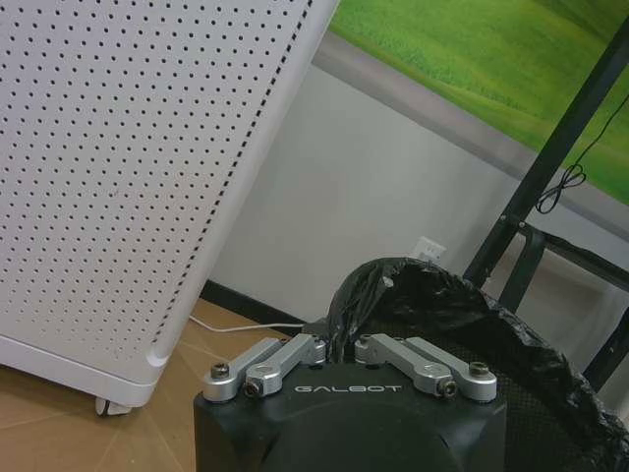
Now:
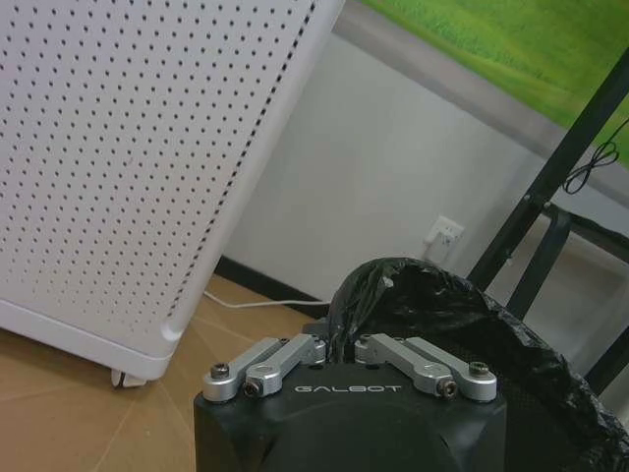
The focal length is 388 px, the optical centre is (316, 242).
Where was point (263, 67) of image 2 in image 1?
[244, 101]
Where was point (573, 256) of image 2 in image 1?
[549, 273]
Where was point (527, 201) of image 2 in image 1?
[503, 221]
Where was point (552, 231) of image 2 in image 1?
[528, 249]
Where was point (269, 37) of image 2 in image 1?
[250, 74]
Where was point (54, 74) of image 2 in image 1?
[43, 109]
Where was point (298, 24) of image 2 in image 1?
[276, 61]
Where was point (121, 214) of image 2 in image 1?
[107, 242]
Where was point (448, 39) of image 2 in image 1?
[422, 70]
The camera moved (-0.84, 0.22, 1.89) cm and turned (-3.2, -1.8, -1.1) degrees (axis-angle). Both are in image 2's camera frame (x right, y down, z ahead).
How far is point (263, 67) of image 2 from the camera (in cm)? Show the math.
Match in image 1: (244, 101)
Lens distortion: small
With the camera's turn undone = (244, 101) rotated by (3.2, 1.8, 1.1) degrees = (258, 75)
Shift in y = 75 - 67 = 8 px, too small to triangulate
Depth: about 44.6 cm
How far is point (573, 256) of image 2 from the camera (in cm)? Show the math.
Match in image 1: (549, 273)
Lens distortion: small
With the camera's turn undone = (549, 273) rotated by (3.2, 1.8, 1.1) degrees = (565, 256)
Shift in x = 565 - 573 = -8 px, too small to triangulate
Depth: about 111.7 cm
